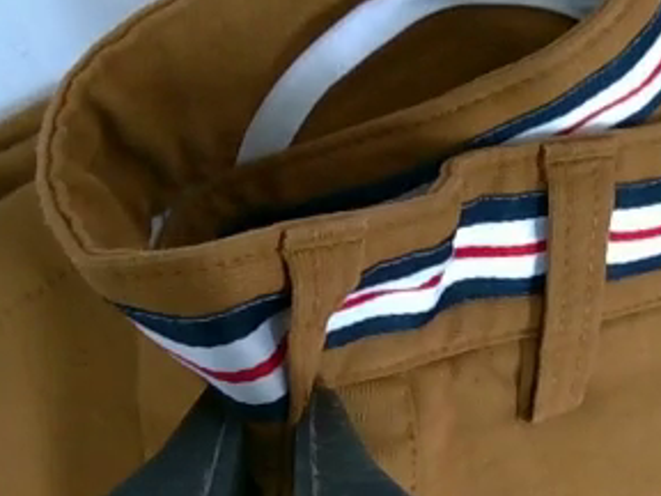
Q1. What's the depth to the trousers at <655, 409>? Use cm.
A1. 18.9 cm

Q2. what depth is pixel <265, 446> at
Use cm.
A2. 13.0 cm

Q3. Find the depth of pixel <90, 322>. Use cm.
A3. 17.6 cm

